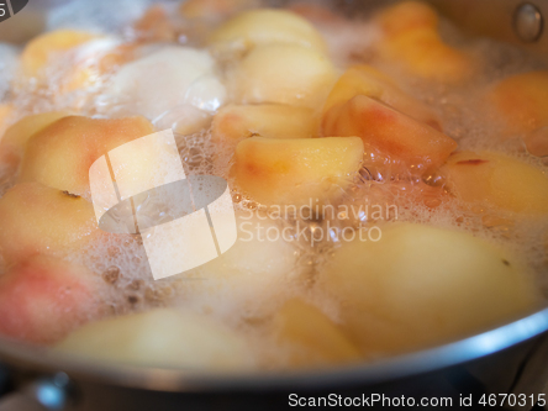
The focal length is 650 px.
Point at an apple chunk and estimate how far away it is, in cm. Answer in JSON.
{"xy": [423, 288], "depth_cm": 18.3}
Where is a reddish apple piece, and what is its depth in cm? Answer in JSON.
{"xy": [27, 300], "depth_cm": 18.3}
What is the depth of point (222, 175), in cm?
23.5
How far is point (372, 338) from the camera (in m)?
0.180
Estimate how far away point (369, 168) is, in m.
0.228
